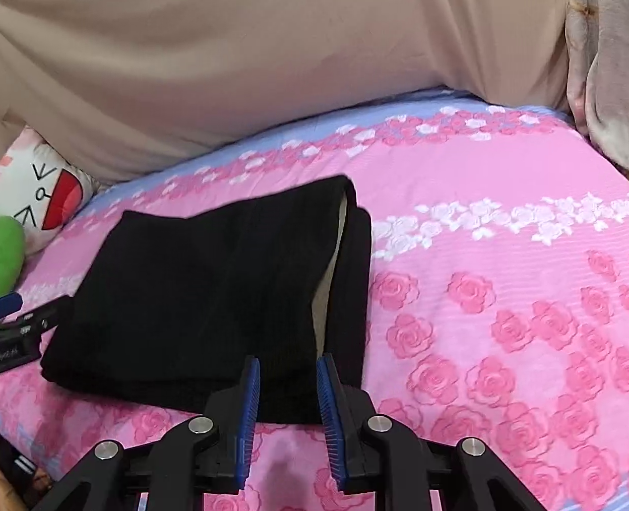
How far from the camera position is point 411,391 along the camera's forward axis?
0.156 m

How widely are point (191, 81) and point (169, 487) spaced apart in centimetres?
58.9

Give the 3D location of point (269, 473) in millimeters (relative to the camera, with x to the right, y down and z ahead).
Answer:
(-22, 114, 134)

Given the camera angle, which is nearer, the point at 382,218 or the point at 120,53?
the point at 382,218

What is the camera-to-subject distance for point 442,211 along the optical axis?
276 millimetres

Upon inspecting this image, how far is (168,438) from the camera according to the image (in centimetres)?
6.2

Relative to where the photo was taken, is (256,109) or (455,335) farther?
(256,109)

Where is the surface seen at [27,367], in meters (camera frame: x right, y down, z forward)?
(-0.364, 0.132, 0.251)

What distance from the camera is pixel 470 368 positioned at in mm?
155

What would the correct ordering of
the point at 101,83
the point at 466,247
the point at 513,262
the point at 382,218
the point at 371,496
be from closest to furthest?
the point at 371,496 < the point at 513,262 < the point at 466,247 < the point at 382,218 < the point at 101,83

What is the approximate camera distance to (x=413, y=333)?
186 mm

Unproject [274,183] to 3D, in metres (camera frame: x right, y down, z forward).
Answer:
(-0.054, -0.100, 0.425)

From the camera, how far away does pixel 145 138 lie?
61.7 cm

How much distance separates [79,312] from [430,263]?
0.307 metres

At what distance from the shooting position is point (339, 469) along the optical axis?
0.062 metres

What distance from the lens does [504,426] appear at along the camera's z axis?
0.122 m

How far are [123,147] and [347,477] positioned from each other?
805 mm

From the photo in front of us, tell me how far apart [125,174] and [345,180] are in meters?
0.733

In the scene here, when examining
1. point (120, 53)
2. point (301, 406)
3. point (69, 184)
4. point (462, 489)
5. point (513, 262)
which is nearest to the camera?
point (462, 489)

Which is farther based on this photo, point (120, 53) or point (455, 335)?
point (120, 53)

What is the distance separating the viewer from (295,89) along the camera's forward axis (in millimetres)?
502

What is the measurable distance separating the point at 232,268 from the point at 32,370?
1.023 ft

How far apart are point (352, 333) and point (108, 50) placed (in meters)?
0.653
